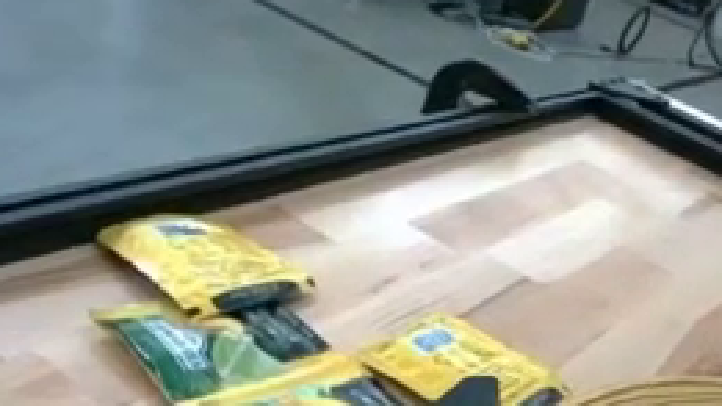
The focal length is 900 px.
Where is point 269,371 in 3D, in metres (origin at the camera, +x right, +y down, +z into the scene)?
(-0.028, 0.055, 0.305)

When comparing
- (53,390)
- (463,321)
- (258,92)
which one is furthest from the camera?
(258,92)

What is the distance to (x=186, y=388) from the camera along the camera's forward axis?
0.963ft

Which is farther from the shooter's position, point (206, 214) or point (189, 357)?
point (206, 214)

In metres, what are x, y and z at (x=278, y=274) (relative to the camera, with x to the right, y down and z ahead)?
(-0.028, 0.027, 0.344)

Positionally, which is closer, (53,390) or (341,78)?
(53,390)

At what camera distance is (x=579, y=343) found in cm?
33.7

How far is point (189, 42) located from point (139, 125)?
52.2cm

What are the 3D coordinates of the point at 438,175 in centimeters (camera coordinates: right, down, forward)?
(3.9, -1.3, 43.8)

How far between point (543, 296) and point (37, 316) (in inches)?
7.16

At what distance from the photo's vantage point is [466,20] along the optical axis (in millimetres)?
3222

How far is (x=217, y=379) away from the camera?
11.78 inches

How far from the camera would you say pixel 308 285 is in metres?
0.34

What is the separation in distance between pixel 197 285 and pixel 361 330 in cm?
5.9

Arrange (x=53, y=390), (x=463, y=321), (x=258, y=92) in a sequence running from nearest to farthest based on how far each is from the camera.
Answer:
(x=53, y=390), (x=463, y=321), (x=258, y=92)

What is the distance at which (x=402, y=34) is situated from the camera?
2.99 m

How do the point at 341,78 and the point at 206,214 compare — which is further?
the point at 341,78

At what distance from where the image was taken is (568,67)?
298.5cm

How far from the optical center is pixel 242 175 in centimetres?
40.4

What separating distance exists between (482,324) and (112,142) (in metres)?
1.88

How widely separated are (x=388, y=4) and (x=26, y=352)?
3.02 m

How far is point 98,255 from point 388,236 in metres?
0.11

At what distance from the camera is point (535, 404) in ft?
0.99
